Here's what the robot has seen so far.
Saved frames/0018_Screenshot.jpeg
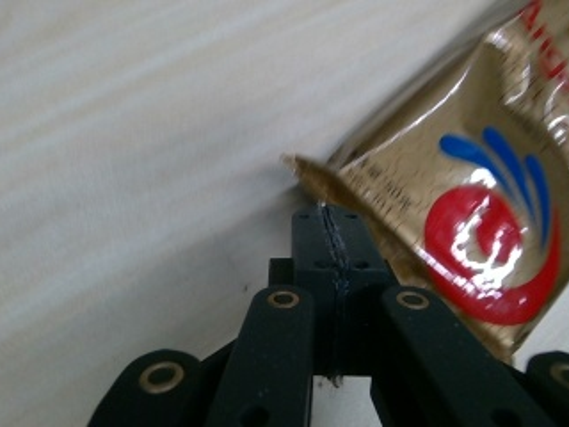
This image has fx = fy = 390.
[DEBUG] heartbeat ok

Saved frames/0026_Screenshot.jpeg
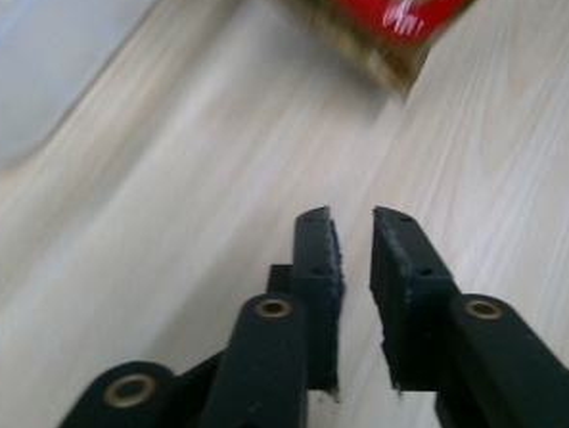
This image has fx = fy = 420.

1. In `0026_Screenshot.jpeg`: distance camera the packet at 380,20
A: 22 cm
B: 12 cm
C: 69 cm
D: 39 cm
B
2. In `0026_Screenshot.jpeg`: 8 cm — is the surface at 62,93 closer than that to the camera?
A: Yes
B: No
B
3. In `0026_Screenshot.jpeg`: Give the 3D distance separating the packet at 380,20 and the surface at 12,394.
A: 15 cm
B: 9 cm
A
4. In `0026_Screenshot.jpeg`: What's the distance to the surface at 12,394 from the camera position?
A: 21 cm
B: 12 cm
B
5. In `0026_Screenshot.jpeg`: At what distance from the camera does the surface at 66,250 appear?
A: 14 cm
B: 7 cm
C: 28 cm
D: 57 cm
A
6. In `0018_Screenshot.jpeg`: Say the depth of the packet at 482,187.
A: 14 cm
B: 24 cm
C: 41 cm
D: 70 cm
A
